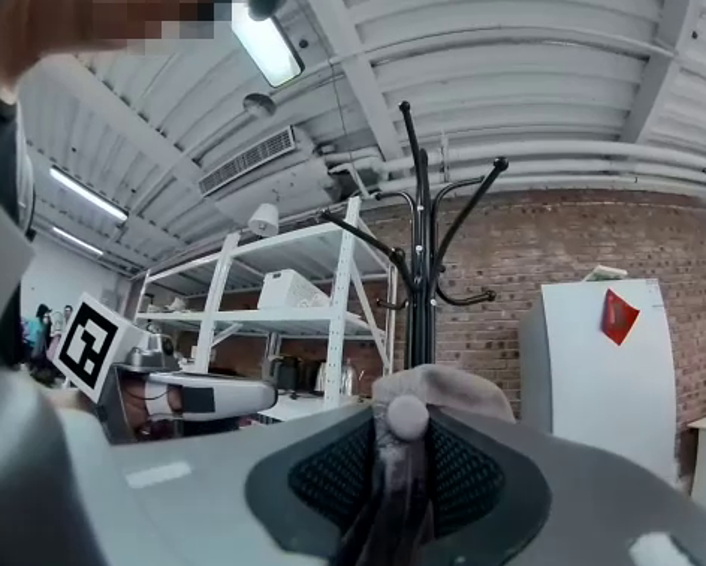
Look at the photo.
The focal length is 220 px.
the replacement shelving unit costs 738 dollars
Query: What's the depth of point (235, 229) in this frame? No need to be exact.
Result: 2577 mm
Query: Of point (428, 273) and point (530, 255), which lies nearer to the camera?
Result: Point (428, 273)
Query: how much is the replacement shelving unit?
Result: it costs 738 dollars.
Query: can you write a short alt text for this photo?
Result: a wide-angle view from a gripper in a workshop-like room, with a black coat rack, white shelves and a brick wall.
Query: Of the coat rack @ (416, 259) and point (338, 172), which one is farther from the camera?
Result: Point (338, 172)
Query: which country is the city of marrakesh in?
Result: marrakesh is in morocco.
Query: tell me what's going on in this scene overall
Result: it's a fisheye view of an indoor room with a brick wall and a white beamed ceiling. a black coat stand is in the middle, with white metal shelving to the left and a white cabinet or fridge with a red diamond-shaped paper on it to the right. a gripper fills the bottom of the view, with some greyish-pink cloth at its jaws.
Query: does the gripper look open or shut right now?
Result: it looks mostly closed, with the greyish-pink cloth between its jaws.
